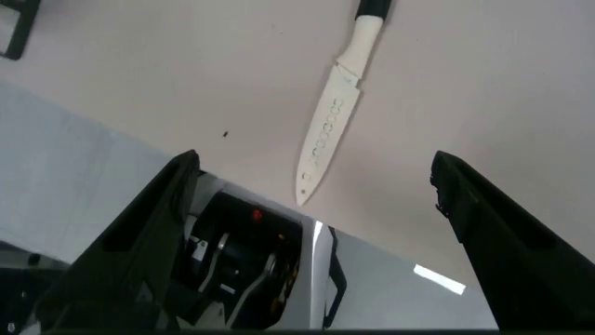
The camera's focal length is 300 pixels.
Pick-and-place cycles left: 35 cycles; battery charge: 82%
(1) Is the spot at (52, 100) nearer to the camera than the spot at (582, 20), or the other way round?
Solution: The spot at (582, 20).
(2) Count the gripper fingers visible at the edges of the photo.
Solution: Two.
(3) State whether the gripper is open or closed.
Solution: Open.
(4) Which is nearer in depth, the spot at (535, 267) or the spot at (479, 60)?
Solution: The spot at (535, 267).
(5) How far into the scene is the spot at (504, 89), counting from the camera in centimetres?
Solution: 22.3 centimetres.
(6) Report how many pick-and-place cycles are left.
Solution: There are 35 pick-and-place cycles left.
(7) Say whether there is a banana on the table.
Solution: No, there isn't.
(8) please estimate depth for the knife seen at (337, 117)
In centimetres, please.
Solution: 23.8 centimetres.
